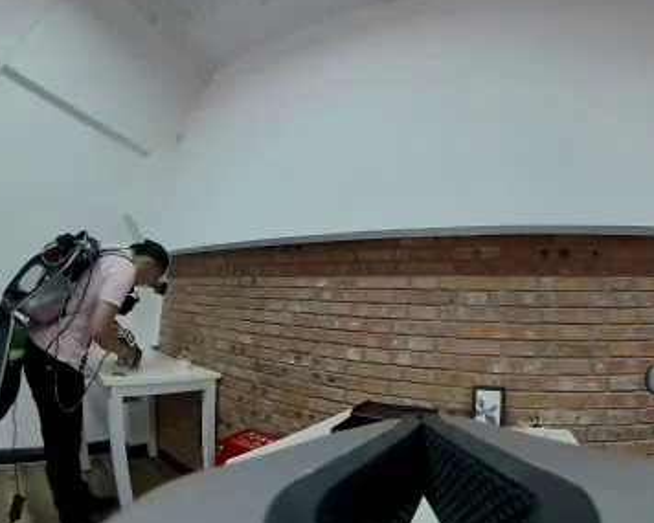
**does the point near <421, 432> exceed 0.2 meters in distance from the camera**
no

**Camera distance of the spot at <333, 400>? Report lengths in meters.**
It's roughly 1.082 meters from the lens.

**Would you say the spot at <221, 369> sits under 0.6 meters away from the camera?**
no

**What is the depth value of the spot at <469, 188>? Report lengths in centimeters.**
The spot at <469, 188> sits about 84.7 centimeters away.

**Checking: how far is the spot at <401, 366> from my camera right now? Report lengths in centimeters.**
I'd say 96.4 centimeters.

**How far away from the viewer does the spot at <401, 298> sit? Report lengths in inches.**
Its depth is about 40.6 inches.

